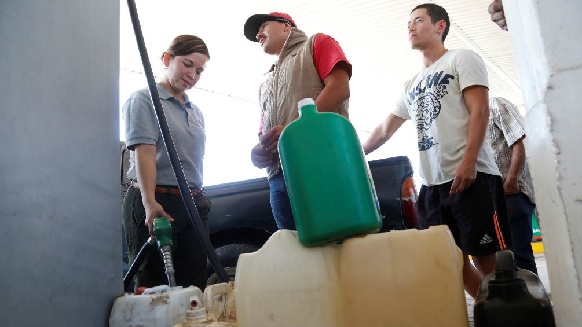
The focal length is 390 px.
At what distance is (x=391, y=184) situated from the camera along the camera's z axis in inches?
95.3

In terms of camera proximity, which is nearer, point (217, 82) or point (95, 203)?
point (95, 203)

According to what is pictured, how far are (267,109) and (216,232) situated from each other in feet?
3.96

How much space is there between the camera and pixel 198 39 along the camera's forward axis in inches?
83.0

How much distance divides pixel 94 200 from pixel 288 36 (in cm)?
138

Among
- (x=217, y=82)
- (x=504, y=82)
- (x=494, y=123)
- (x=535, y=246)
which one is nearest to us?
(x=494, y=123)

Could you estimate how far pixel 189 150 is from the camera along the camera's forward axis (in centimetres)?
197

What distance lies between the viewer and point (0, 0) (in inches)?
40.6

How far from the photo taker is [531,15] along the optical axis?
32.3 inches

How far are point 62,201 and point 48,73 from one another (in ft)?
1.21

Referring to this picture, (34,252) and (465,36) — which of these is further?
(465,36)

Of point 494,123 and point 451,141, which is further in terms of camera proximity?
point 494,123

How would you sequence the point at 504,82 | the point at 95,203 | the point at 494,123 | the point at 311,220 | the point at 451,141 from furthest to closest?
the point at 504,82 → the point at 494,123 → the point at 451,141 → the point at 95,203 → the point at 311,220

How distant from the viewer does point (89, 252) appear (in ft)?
3.73

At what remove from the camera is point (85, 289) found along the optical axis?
3.63ft

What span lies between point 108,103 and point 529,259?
9.17ft

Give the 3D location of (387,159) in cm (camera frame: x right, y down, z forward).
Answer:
(61, -3, 246)

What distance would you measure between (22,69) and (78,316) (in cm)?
69

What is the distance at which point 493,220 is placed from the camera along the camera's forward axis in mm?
1711

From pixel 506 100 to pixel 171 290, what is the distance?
304 cm

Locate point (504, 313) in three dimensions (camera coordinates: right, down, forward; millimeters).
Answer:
(394, 278, 725)

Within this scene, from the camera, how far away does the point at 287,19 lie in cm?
217

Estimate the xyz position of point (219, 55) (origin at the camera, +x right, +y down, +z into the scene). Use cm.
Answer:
(-130, -198, 716)
